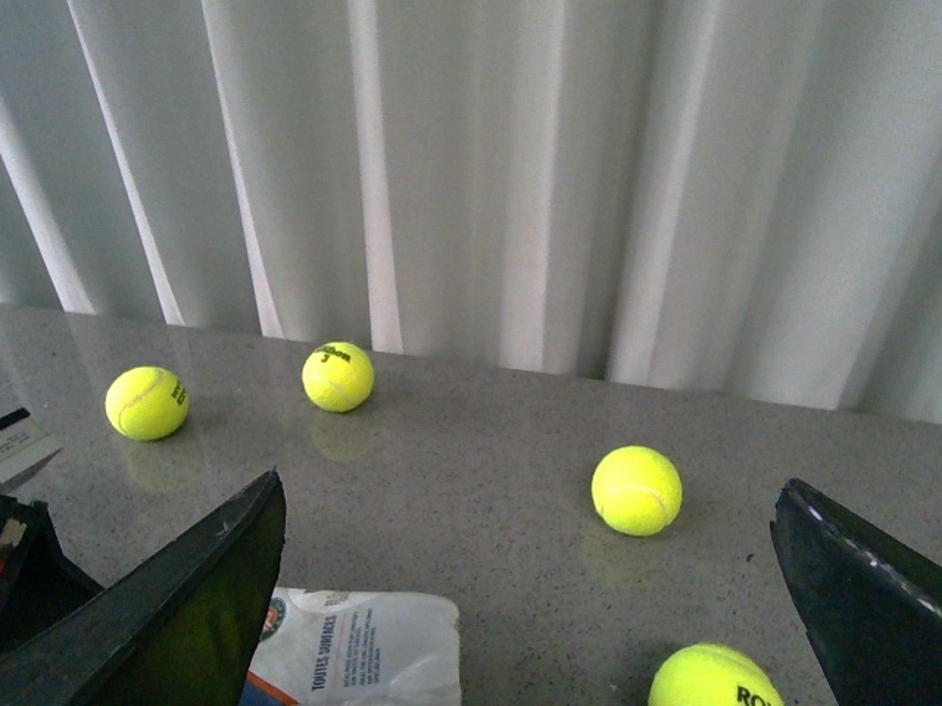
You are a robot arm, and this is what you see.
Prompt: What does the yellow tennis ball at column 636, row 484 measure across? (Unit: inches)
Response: 2.6

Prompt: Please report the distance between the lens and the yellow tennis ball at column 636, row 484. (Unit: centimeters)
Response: 43.0

